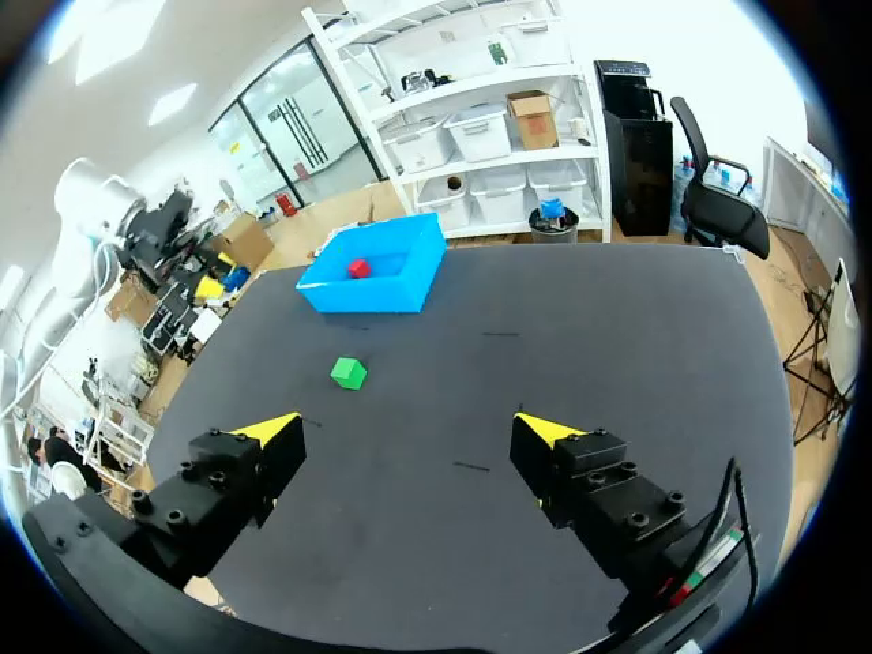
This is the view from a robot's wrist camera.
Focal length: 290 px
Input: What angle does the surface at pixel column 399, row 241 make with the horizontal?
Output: Approximately 85°.
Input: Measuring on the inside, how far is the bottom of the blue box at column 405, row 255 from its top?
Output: Approximately 0.069 m.
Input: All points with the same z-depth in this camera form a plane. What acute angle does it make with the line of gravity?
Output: Approximately 45°.
